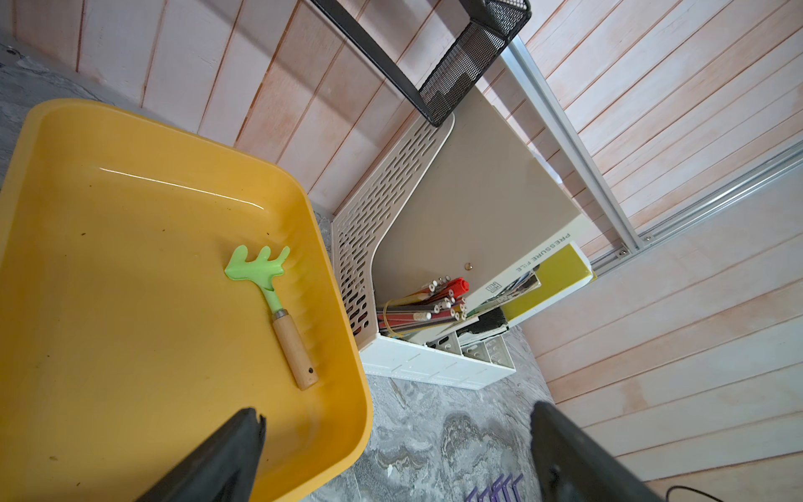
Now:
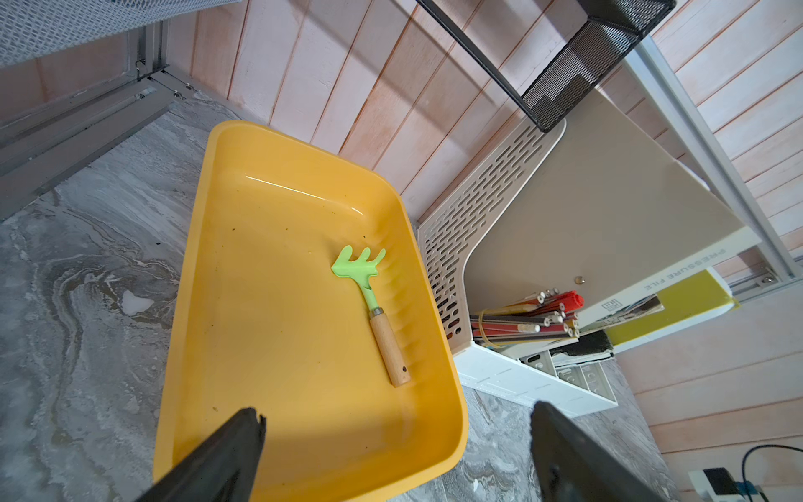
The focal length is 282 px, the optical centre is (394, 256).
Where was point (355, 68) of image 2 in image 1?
[243, 47]
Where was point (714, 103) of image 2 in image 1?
[576, 107]
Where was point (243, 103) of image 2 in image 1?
[101, 78]
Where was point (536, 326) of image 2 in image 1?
[428, 314]
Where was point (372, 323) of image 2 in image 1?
[275, 327]
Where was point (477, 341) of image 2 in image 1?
[383, 333]
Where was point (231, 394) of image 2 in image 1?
[79, 436]
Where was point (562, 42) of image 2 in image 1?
[453, 40]
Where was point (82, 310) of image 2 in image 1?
out of view
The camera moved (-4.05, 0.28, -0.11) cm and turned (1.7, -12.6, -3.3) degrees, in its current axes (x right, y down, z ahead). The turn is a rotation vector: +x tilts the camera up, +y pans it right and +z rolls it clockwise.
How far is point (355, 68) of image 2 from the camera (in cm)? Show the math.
Match in image 1: (243, 47)
Lens distortion: small, but non-square pixels can throw off triangulation
Estimated depth ~ 41.7 cm
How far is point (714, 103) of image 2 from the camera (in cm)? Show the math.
Match in image 1: (576, 107)
Lens distortion: small, but non-square pixels can throw off triangulation
Estimated depth ~ 42.2 cm
